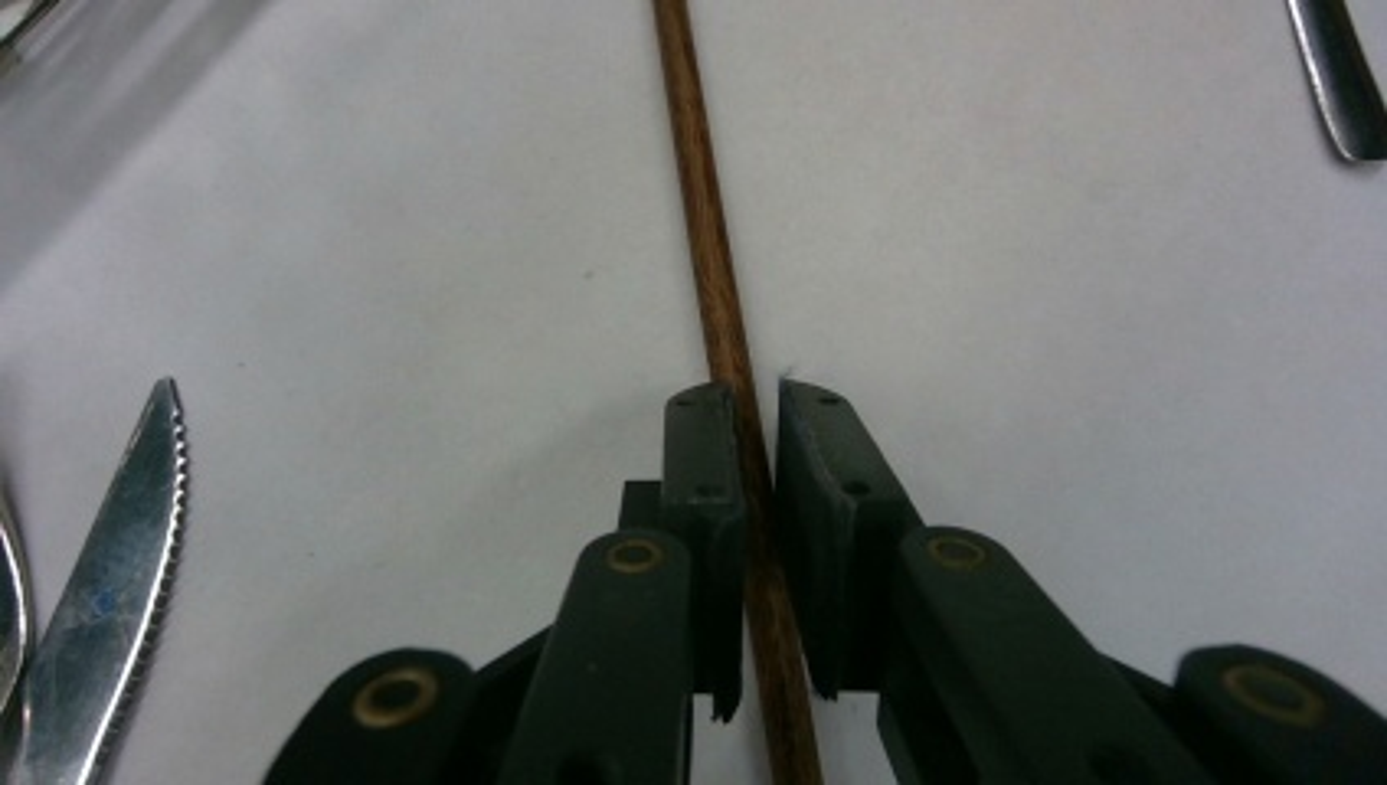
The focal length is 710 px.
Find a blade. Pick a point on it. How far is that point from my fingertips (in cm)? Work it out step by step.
Where the fingertips would meet: at (753, 440), depth: about 11.4 cm
Blade: at (99, 639), depth: about 10.7 cm
Ahead = object depth - fingertip depth = 10.7 - 11.4 = -0.7 cm
Right of the fingertips: about -9.9 cm
Down from the fingertips: about 3.0 cm
Total distance = sqrt(ahead^2 + right^2 + down^2) = sqrt((-0.7)^2 + (-9.9)^2 + 3.0^2) = 10.4 cm
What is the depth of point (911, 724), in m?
0.07
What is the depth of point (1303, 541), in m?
0.11
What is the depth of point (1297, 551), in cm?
11.2
